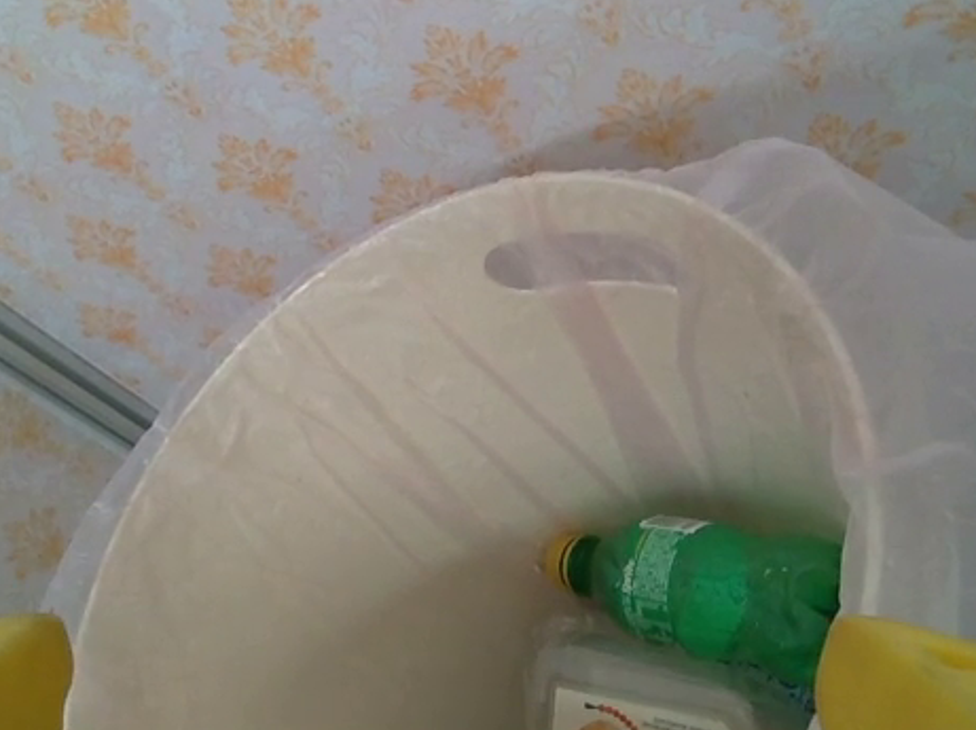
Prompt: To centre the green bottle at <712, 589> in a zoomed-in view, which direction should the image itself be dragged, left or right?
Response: left

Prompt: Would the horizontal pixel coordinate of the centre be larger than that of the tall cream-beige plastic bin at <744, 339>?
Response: no

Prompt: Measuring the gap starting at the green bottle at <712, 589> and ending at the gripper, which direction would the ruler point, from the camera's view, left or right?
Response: left

